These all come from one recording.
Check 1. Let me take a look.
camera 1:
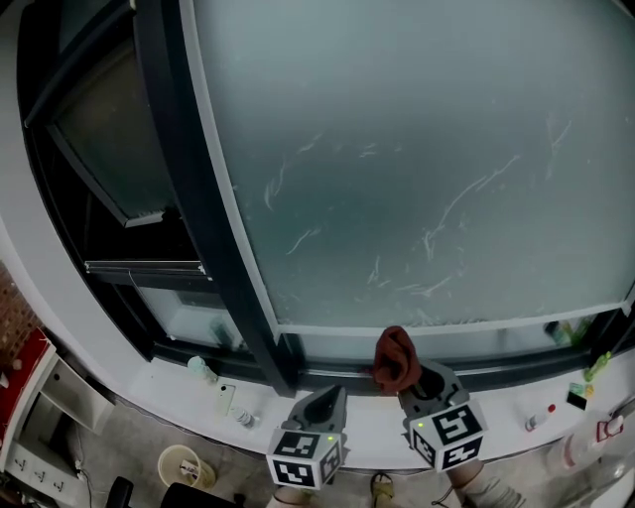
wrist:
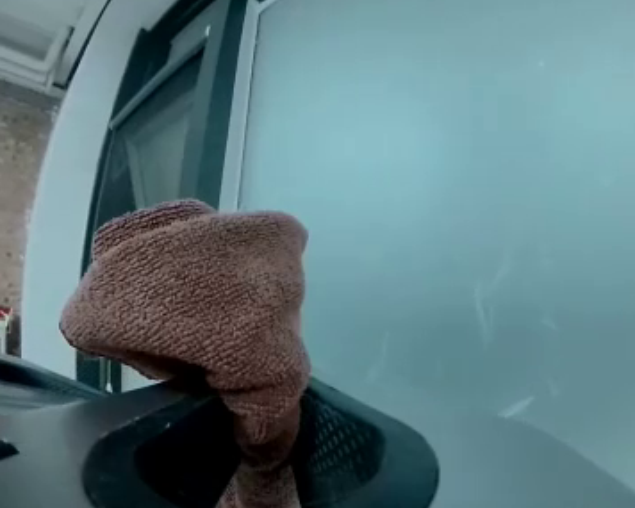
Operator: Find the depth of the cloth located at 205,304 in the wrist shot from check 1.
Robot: around 68 millimetres
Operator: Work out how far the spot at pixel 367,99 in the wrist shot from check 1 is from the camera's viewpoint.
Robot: around 454 millimetres
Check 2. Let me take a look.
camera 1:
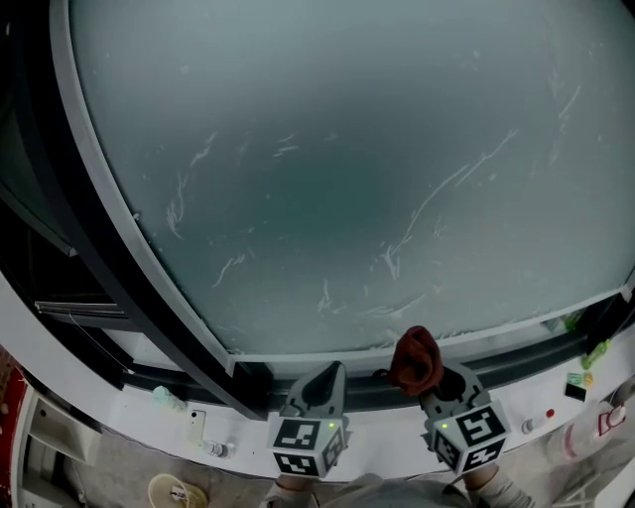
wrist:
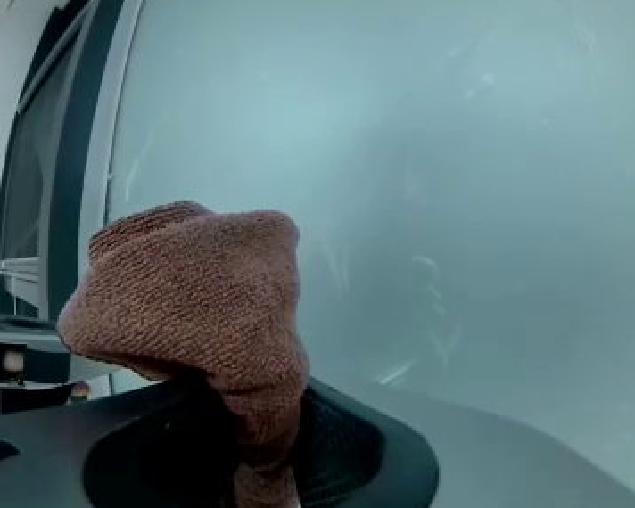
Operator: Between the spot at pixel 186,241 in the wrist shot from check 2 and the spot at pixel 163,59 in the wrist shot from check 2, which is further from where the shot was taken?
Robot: the spot at pixel 163,59 in the wrist shot from check 2
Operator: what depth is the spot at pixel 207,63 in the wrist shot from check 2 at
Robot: around 355 millimetres
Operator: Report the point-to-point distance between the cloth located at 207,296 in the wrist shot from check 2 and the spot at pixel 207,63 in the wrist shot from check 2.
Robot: around 456 millimetres
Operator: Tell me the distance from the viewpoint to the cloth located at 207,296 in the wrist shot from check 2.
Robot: around 68 millimetres
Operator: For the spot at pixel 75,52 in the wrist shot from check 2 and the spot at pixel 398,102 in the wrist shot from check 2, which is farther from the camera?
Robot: the spot at pixel 75,52 in the wrist shot from check 2
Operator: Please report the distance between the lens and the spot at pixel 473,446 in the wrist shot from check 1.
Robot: around 307 millimetres
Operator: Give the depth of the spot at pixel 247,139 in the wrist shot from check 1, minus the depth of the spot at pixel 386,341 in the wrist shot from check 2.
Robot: 356 millimetres
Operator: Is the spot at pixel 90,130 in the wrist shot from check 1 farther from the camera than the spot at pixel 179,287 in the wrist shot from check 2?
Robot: yes
